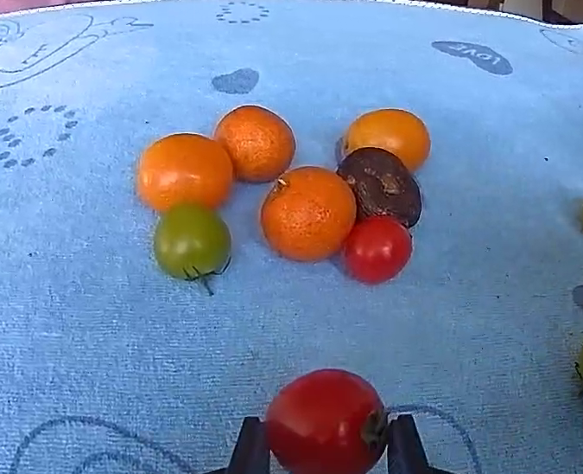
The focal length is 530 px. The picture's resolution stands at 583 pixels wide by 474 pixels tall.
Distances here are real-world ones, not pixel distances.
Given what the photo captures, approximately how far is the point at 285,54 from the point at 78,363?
0.921 feet

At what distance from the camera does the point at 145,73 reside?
13.15 inches

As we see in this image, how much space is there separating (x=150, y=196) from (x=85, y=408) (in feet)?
0.307

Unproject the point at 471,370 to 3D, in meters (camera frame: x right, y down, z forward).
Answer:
(0.066, 0.048, 0.182)

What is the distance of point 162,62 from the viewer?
13.69 inches

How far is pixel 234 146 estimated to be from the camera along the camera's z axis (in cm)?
23.8

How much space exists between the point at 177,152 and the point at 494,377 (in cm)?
15.4

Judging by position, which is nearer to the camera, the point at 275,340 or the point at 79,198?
the point at 275,340

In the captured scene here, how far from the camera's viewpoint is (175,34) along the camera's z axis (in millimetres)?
394

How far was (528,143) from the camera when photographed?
312 millimetres

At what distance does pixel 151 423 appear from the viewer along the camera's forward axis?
6.21 inches

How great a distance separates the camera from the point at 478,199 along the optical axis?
0.261 metres

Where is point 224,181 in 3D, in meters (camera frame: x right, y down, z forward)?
(-0.029, -0.024, 0.224)

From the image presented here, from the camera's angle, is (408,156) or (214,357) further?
(408,156)

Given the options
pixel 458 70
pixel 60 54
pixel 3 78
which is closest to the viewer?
pixel 3 78

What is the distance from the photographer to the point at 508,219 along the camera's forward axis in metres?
0.251

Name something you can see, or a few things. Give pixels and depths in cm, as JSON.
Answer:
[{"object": "dark brown fruit", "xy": [382, 187], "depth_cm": 22.6}, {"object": "small red tomato", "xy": [377, 249], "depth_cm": 20.0}, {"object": "green tomato", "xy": [192, 240], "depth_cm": 19.3}]

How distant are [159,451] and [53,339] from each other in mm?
60
